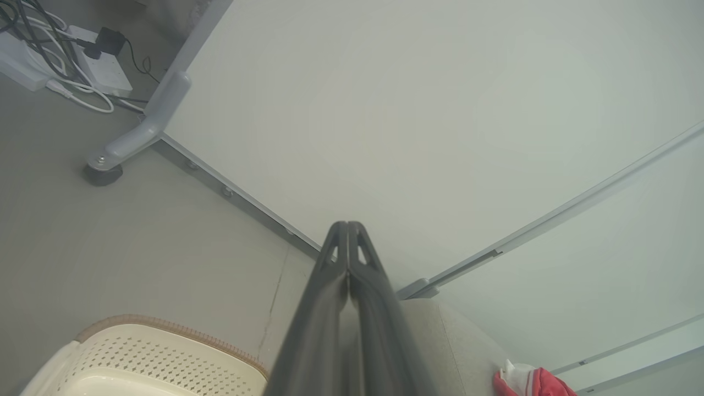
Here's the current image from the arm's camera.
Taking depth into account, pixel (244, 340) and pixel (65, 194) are 45.8 cm apart.
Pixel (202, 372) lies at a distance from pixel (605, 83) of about 102.1 cm.
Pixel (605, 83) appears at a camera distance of 59.4 cm.
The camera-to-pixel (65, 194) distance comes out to 48.5 cm.
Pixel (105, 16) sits 87.3 cm from the camera.
